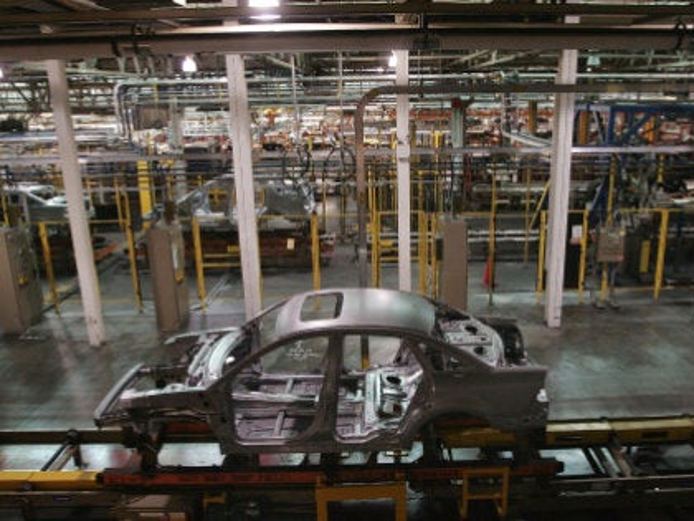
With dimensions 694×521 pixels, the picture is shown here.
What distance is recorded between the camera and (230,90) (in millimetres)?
7699

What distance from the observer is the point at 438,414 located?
4.44 m

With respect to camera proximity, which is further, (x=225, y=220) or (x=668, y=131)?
(x=668, y=131)

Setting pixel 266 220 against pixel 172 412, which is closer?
pixel 172 412

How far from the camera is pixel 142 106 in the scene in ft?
36.4

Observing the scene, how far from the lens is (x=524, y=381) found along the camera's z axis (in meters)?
4.35

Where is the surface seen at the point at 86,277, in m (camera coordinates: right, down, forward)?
(-3.86, 0.25, 8.52)

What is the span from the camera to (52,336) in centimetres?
908

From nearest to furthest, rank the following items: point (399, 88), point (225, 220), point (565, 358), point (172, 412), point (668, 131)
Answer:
1. point (172, 412)
2. point (399, 88)
3. point (565, 358)
4. point (225, 220)
5. point (668, 131)

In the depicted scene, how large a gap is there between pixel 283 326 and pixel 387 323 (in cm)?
90

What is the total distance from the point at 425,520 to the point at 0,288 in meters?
7.72

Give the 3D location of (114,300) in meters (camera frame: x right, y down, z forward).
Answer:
(-4.32, 0.74, 10.64)

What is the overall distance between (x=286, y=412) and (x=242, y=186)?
13.3 ft

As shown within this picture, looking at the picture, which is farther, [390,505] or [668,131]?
[668,131]

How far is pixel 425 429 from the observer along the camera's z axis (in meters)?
4.77

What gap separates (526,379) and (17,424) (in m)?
5.66

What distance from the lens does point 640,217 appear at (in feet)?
34.7

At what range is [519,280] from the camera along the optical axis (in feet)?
36.6

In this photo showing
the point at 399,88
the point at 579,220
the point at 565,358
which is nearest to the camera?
the point at 399,88

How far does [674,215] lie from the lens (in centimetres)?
1191

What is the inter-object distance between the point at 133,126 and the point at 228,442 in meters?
8.46

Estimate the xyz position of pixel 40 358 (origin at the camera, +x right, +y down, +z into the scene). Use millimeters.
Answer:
(-4398, 1407, 8280)

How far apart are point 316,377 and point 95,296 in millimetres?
4609
